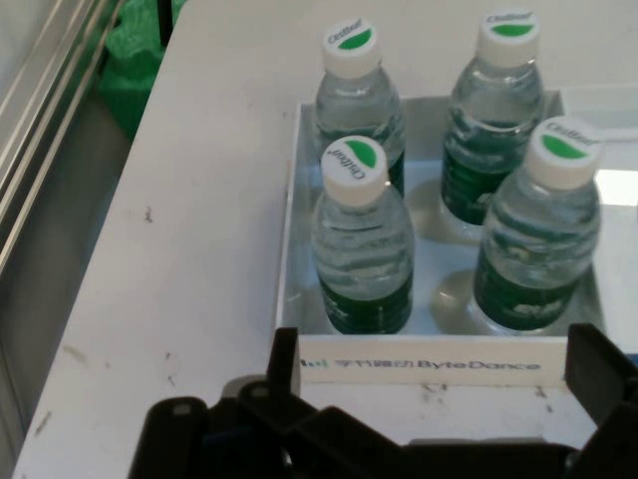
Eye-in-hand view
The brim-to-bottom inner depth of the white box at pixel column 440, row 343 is 8 centimetres.
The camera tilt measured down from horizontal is 58°.
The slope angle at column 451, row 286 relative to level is 1°.
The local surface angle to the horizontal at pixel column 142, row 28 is 4°.
